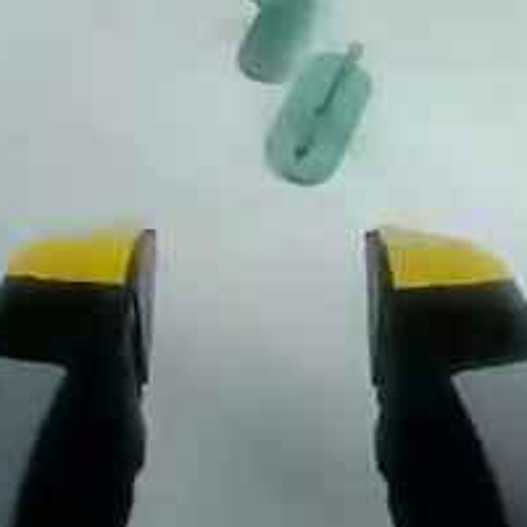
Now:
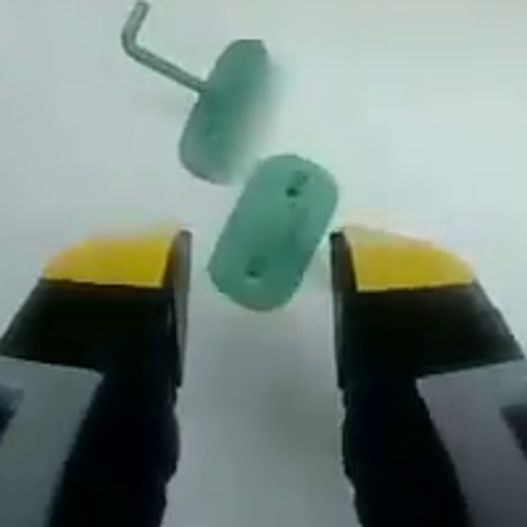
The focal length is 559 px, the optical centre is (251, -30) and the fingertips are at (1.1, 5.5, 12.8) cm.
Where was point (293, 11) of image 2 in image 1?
out of view
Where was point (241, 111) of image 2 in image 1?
[295, 24]
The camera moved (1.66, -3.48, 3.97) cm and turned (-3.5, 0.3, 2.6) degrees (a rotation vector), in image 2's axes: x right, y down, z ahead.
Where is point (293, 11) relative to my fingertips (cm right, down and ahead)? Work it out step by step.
Match in image 1: out of view, so can't triangulate
Estimated depth ≈ 18.4 cm
Right of the camera = (x - centre x) × depth / focal length = (293 - 251) × 18.4 / 559 = 1.4 cm
Down from the camera = (y - centre y) × depth / focal length = (11 - (-30)) × 18.4 / 559 = 1.3 cm
Offset = (right, down, depth) - fingertips = (1.4, 1.3, 18.4) - (1.1, 5.5, 12.8) = (0.3, -4.2, 5.6) cm
Would the fingertips close on that exact spot? no
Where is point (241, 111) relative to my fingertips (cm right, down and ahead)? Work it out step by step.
Match in image 1: (295, 24)
Lens distortion: small
Without the rotation = (295, 24) rotated by (3.5, -0.3, -2.6) degrees = (294, -12)
Shift in y = -12 - 111 = -123 px
Pixels from centre = -12 - (-30) = 18 px
Depth = (focal length × move down - pixels from centre × move ahead) / shift = (559 × (-3.48) - 18 × 3.97) / (-123) = (-1945.32 - 71.46) / (-123) = -2016.78 / (-123) = 16.4 cm
Right of the camera ≈ -0.3 cm
Down from the camera ≈ 4.3 cm
Offset = (right, down, depth) - fingertips = (-0.3, 4.3, 16.4) - (1.1, 5.5, 12.8) = (-1.4, -1.2, 3.6) cm
Would the fingertips close on that exact spot? no
